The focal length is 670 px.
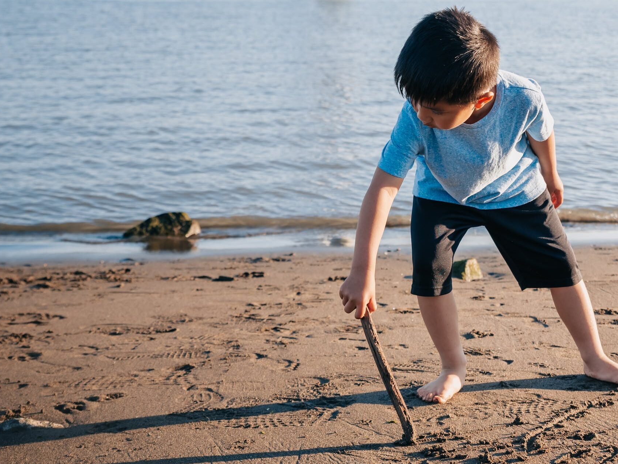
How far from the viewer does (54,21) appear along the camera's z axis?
32751 mm

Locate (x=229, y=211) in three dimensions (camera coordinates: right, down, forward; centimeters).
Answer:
(-92, -24, 780)

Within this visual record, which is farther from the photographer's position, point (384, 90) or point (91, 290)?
point (384, 90)

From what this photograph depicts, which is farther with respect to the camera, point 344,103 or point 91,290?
point 344,103

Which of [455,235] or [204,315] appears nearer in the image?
[455,235]

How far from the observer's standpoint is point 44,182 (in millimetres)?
9009

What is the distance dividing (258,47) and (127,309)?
21746mm

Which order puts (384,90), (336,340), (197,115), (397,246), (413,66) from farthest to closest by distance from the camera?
(384,90), (197,115), (397,246), (336,340), (413,66)

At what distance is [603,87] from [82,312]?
45.8ft

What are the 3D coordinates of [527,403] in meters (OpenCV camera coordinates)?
(0.89, 0.70, 2.69)

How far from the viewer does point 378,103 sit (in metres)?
14.3

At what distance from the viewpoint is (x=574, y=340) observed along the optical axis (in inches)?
116

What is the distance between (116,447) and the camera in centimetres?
255

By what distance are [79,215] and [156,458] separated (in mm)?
5794

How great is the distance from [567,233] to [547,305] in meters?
2.73

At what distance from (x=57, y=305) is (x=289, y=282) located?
155 cm

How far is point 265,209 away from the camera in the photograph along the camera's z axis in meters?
7.77

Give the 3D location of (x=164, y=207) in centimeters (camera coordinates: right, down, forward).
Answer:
(-172, -30, 811)

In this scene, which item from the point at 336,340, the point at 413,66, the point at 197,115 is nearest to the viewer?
the point at 413,66

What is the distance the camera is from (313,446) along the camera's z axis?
2.47 m

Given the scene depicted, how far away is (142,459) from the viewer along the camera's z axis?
245 cm

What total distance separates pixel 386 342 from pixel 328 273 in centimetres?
168

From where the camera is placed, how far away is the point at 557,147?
992 centimetres
